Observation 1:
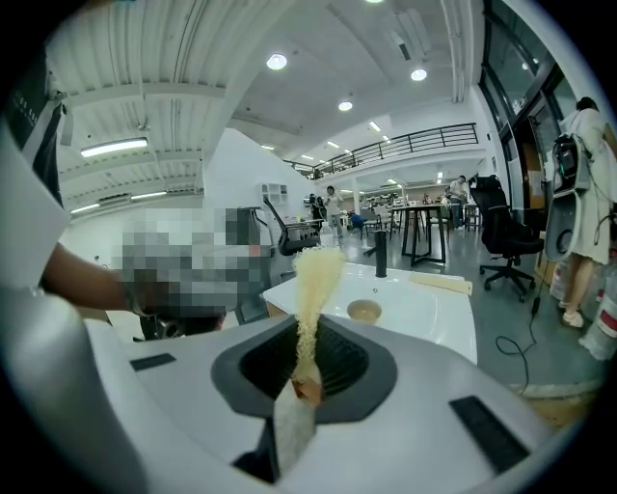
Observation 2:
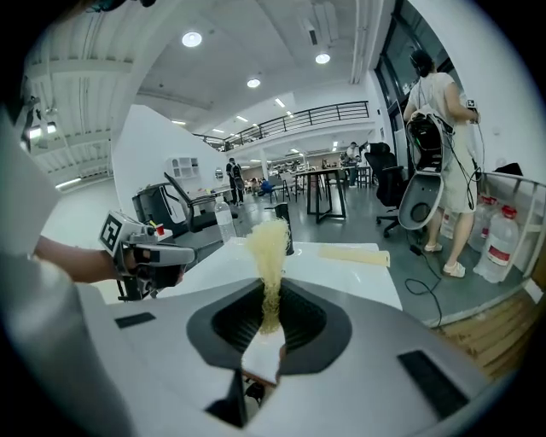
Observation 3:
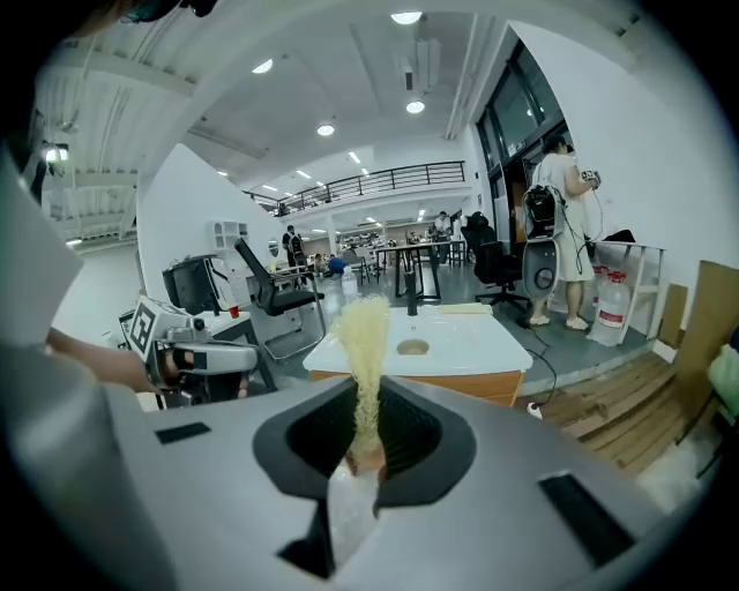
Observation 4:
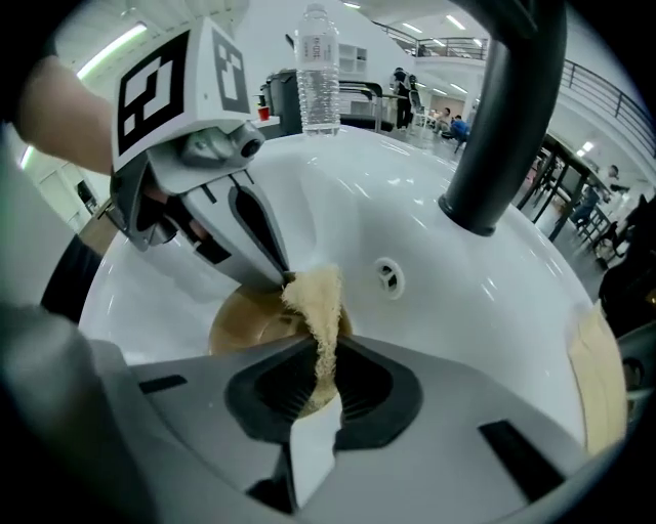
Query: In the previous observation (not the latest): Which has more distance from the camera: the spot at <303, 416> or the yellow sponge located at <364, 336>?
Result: the yellow sponge located at <364, 336>
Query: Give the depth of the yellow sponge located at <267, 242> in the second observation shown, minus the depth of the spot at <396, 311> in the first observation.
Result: -0.23 m
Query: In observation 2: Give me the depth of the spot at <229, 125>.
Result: 5.63 m
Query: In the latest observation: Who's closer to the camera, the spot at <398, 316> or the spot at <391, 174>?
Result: the spot at <398, 316>
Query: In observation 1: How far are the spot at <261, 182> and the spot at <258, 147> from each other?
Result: 1.21 m
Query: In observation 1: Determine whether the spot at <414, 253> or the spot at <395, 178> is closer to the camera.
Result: the spot at <414, 253>
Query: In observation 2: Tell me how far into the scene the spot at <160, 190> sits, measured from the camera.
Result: 1.91 m
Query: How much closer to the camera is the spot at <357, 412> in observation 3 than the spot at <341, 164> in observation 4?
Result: 0.06 m
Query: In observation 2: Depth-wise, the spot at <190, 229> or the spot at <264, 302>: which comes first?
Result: the spot at <264, 302>
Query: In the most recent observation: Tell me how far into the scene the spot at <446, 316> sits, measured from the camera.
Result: 0.06 m
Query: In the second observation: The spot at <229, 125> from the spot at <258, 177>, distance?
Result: 3.16 m
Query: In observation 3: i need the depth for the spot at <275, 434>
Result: 0.05 m
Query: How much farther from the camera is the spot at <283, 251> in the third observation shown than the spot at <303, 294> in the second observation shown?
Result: 5.09 m
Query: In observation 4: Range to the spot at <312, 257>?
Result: 0.19 m
